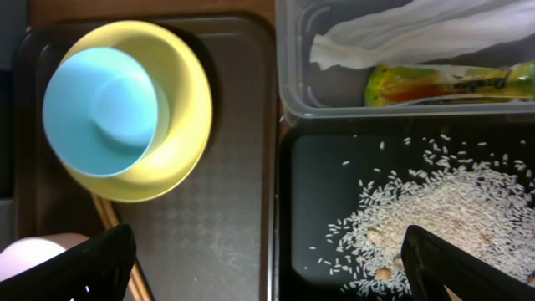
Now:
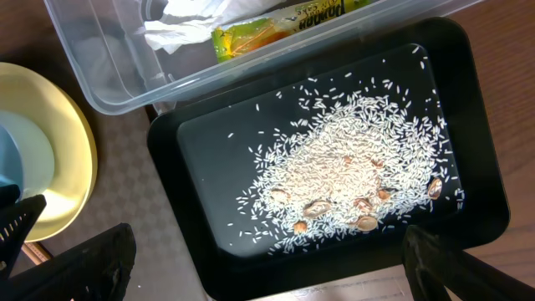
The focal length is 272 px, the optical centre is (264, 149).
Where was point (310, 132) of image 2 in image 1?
[426, 185]
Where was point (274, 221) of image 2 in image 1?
[359, 259]
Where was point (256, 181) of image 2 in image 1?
[355, 214]
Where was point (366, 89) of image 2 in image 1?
[496, 162]
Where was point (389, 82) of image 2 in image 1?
[522, 164]
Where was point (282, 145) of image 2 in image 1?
[394, 188]
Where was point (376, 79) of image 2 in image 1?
[509, 157]
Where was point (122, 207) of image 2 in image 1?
[209, 196]
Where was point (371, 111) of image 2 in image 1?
[494, 185]
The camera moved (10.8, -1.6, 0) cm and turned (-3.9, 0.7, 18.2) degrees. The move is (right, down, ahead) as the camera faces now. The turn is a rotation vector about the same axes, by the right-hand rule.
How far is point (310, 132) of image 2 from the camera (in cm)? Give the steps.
In image 1: (426, 185)
Lens distortion: small
Corrected for the turn = (426, 185) rotated by (3.9, -0.7, -18.2) degrees = (422, 115)
Shift in x = 422 - 310 = 112 px
Pixels from centre = 422 - 264 = 158 px
Depth = (focal length * move right - pixels from centre * move ahead) / shift = (272 * 10.8 - 158 * 0) / 112 = (2937.6 - 0) / 112 = 2937.6 / 112 = 26.2 cm
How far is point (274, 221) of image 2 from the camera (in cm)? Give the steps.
In image 1: (359, 259)
Lens distortion: small
Corrected for the turn = (359, 259) rotated by (3.9, -0.7, -18.2) degrees = (379, 204)
Shift in x = 379 - 274 = 105 px
Pixels from centre = 379 - 264 = 115 px
Depth = (focal length * move right - pixels from centre * move ahead) / shift = (272 * 10.8 - 115 * 0) / 105 = (2937.6 - 0) / 105 = 2937.6 / 105 = 28.0 cm
